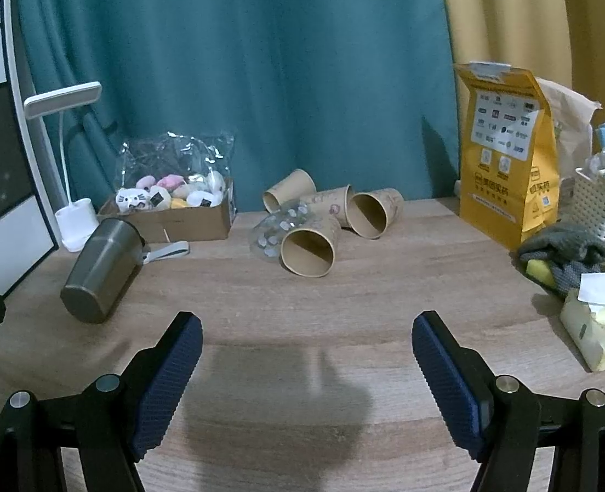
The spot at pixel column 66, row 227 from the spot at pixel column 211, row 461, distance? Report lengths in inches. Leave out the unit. 23.3
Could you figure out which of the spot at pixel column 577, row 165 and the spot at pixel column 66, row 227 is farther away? spot at pixel column 66, row 227
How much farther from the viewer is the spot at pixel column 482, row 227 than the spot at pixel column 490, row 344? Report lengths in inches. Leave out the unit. 7.2
